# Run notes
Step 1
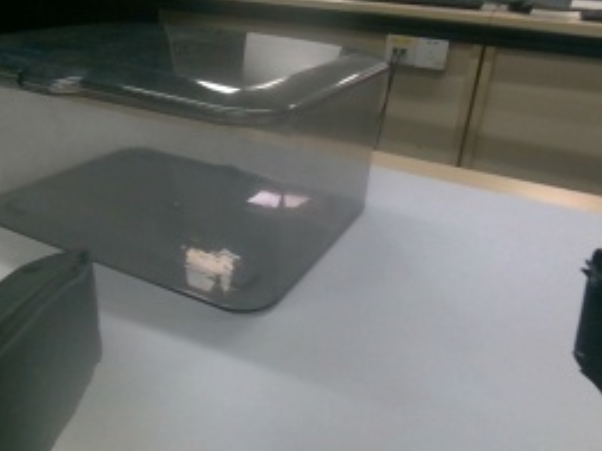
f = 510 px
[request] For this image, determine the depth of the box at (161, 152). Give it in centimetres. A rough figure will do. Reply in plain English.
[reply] Close to 22cm.
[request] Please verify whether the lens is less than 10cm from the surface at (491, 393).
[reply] No
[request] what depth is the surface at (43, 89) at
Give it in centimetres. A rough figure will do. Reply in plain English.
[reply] The surface at (43, 89) sits about 24cm away.
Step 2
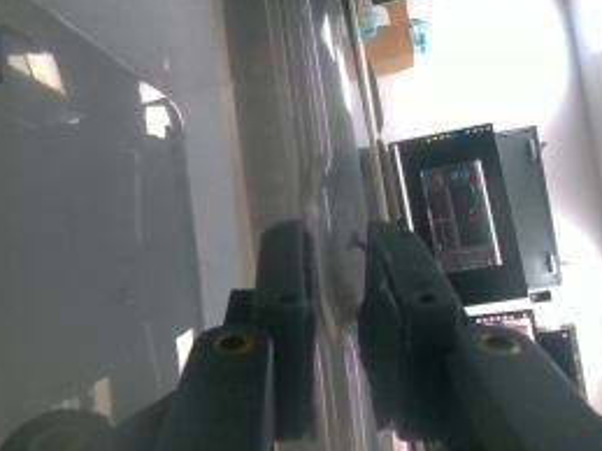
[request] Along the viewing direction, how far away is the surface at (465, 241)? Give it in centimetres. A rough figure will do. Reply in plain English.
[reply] Approximately 171cm.
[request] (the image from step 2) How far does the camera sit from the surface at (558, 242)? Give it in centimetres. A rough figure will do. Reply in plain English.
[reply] It's roughly 397cm from the lens.
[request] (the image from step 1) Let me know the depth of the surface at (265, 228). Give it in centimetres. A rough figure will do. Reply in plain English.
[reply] I'd say 23cm.
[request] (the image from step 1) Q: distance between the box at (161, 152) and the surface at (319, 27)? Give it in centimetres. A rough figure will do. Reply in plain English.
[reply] About 139cm, straight-line.
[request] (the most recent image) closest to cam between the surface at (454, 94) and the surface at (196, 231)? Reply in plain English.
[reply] The surface at (196, 231) is closer.
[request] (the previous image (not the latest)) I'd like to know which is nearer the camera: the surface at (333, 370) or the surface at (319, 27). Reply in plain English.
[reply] The surface at (333, 370) is nearer.
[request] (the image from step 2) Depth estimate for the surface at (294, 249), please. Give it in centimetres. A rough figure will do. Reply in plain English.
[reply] It's roughly 9cm from the lens.
